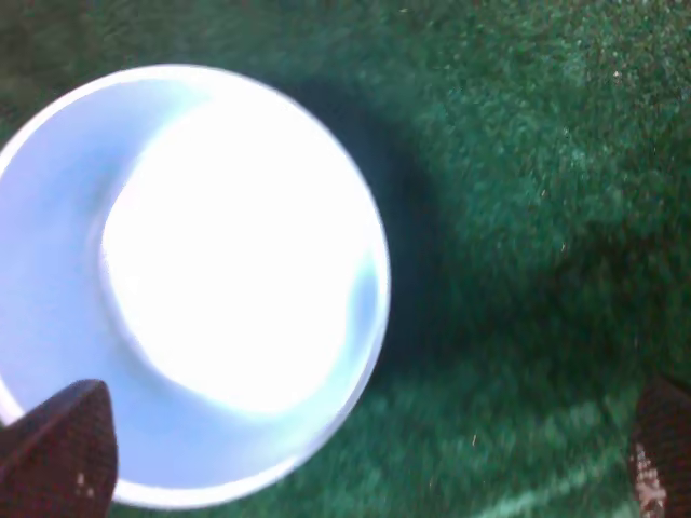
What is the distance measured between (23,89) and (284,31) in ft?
0.300

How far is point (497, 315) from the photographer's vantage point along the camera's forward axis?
0.226 meters

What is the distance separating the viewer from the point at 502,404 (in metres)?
0.229

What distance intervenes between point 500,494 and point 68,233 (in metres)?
0.170

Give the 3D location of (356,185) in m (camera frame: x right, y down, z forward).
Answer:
(0.001, -0.020, 0.170)

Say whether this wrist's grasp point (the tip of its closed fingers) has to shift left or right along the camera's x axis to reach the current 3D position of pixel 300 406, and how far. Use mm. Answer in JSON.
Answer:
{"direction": "left", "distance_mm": 20}

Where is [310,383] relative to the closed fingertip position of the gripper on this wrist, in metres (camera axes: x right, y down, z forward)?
(-0.017, 0.011, 0.097)

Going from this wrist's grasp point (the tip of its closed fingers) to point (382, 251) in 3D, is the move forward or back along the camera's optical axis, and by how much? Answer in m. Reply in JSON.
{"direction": "forward", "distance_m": 0.046}

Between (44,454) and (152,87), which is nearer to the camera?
(44,454)

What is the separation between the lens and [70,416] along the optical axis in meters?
0.106

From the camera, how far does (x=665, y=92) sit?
218 mm

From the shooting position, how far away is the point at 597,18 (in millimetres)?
217

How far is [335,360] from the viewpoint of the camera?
0.219 metres

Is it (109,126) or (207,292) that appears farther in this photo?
(207,292)

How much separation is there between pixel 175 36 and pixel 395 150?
84 millimetres

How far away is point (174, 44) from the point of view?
223 millimetres

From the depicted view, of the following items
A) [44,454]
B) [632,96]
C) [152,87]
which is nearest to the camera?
[44,454]

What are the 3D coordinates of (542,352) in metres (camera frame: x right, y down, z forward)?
(0.066, 0.031, 0.227)

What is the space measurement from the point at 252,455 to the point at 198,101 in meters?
0.106

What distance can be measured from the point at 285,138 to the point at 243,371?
0.266 feet

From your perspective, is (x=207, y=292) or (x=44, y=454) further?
(x=207, y=292)

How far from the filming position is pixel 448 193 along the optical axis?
223 millimetres

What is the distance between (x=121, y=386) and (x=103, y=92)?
9.3 centimetres

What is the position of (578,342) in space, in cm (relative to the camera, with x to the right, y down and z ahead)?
(7.8, 2.7, 22.6)

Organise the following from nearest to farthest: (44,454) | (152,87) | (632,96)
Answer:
(44,454) → (152,87) → (632,96)

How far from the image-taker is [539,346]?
0.227 m

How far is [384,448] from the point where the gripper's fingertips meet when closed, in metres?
0.114
